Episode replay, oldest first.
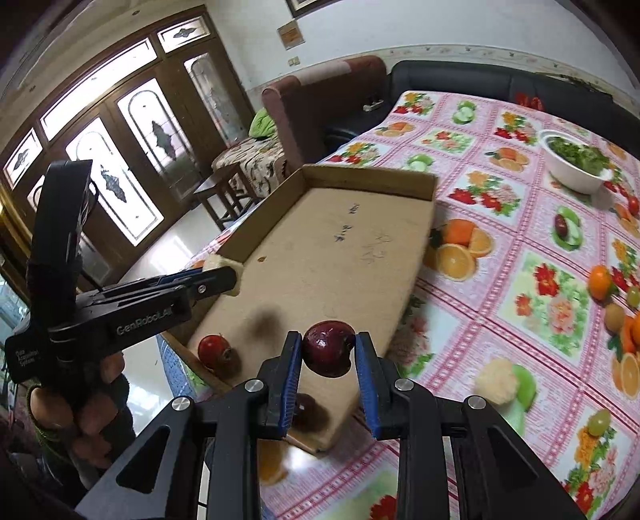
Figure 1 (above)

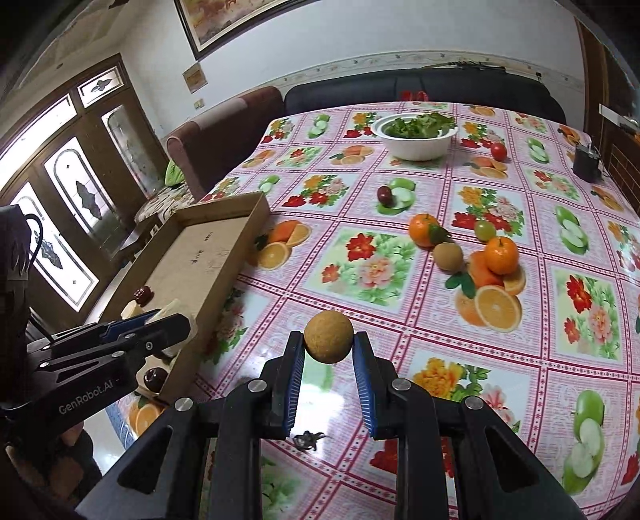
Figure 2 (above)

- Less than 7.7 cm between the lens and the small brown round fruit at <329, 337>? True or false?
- false
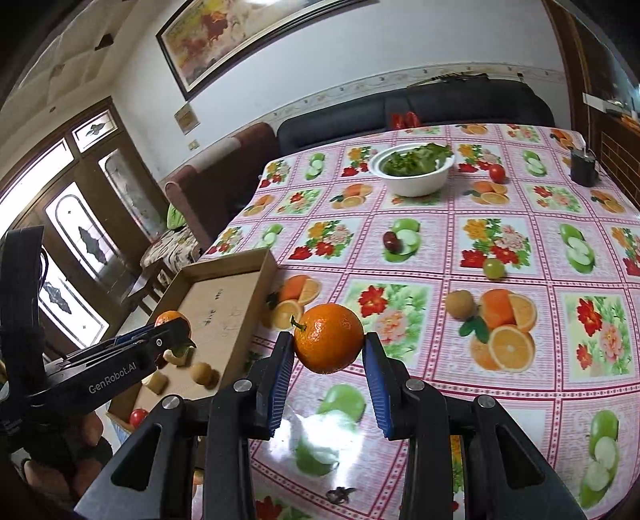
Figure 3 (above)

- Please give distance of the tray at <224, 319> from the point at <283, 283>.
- 9.8 cm
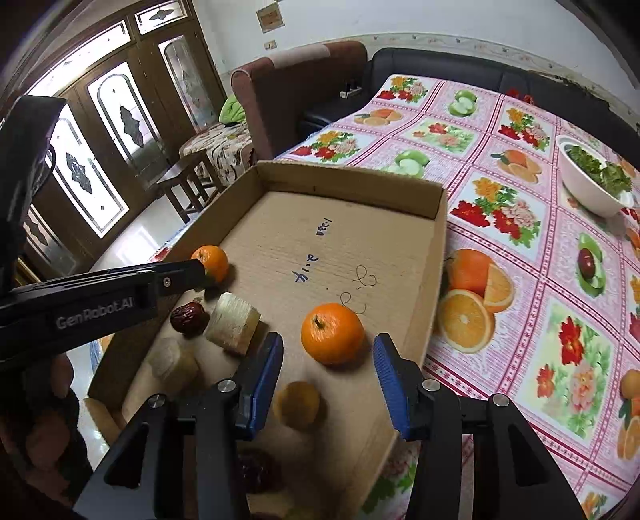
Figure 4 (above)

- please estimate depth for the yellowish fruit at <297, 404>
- 11.7 cm
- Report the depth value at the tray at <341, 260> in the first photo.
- 25.4 cm
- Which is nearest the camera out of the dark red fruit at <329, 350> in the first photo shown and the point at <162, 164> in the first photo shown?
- the dark red fruit at <329, 350> in the first photo shown
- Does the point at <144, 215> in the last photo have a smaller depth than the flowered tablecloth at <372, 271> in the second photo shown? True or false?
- false
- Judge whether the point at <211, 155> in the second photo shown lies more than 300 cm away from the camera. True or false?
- false
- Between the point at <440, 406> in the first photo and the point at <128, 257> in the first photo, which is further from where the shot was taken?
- the point at <128, 257> in the first photo
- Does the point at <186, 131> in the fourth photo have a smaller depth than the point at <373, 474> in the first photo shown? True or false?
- false
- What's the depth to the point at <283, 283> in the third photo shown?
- 33.9 cm
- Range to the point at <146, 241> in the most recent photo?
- 184.4 cm
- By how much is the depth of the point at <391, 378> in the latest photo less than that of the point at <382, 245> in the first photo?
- 16.8 cm
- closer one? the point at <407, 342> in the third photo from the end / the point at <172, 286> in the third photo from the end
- the point at <407, 342> in the third photo from the end
